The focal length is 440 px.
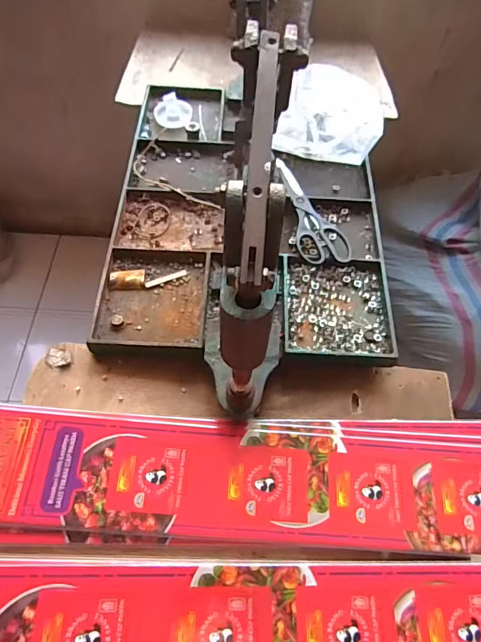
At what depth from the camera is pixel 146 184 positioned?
674mm

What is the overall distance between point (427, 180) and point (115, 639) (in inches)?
53.70

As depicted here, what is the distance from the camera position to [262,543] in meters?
0.411

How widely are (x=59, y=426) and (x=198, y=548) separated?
189 millimetres

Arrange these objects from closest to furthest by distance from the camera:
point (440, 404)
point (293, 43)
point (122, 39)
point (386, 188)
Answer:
point (293, 43)
point (440, 404)
point (122, 39)
point (386, 188)

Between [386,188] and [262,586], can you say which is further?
[386,188]

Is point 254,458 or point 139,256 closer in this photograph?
point 254,458

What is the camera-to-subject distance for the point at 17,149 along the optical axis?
1324 millimetres

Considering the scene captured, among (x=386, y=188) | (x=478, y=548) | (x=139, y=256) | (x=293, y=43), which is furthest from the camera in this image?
(x=386, y=188)

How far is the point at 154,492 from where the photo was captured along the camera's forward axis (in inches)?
16.69

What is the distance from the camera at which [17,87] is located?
1.217 meters

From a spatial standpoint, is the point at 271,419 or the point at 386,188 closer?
the point at 271,419

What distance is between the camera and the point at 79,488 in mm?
421

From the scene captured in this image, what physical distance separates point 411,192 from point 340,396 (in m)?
1.015

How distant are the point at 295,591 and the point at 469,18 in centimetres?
125.1

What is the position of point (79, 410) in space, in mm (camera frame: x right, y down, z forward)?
(-172, 97, 463)

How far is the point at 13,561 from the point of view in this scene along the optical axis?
37.3 centimetres

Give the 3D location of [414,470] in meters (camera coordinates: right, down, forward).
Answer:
(0.184, 0.159, 0.450)

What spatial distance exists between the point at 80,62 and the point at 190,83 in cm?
42.2

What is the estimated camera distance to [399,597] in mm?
376

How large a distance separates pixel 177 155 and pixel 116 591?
0.603 metres

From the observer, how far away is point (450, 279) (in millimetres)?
1152

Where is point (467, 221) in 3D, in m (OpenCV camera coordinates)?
(0.606, -0.260, 1.202)
